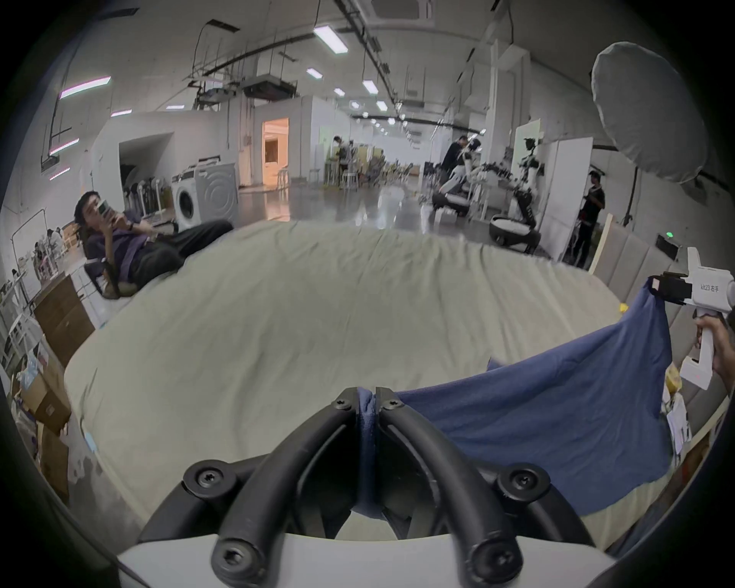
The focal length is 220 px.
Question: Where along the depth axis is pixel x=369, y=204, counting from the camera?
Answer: 4.01 meters

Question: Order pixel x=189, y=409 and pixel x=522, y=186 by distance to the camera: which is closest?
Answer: pixel x=189, y=409

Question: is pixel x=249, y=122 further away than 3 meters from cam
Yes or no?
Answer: yes

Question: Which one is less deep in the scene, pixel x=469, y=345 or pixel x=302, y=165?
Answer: pixel x=469, y=345

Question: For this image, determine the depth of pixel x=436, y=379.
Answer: 0.33 meters

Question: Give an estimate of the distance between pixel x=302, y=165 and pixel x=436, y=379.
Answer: 7.15 meters

